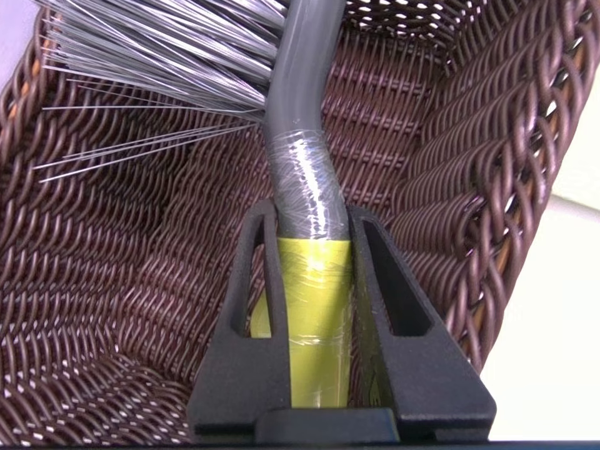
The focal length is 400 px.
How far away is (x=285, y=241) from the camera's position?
11.7cm

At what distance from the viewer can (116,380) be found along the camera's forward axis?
0.729ft

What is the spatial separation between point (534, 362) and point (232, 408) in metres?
0.19

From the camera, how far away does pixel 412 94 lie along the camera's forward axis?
0.777 ft

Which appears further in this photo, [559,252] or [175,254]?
[175,254]

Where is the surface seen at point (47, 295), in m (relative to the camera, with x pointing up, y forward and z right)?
(-0.038, 0.208, -0.135)

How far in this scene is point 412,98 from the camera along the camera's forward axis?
0.778 feet

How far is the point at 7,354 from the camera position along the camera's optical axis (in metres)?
0.20

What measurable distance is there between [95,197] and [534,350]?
9.49 inches

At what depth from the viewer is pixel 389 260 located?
0.351ft

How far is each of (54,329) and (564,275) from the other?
0.27 meters

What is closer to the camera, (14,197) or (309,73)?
(309,73)

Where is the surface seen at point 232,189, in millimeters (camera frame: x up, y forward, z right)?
(22, 247, -42)

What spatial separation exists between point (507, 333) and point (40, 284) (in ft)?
0.80

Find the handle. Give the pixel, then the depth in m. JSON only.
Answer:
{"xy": [314, 312], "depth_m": 0.114}

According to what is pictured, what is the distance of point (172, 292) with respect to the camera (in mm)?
244

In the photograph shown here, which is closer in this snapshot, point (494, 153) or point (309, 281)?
point (309, 281)

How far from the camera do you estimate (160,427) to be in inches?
7.90
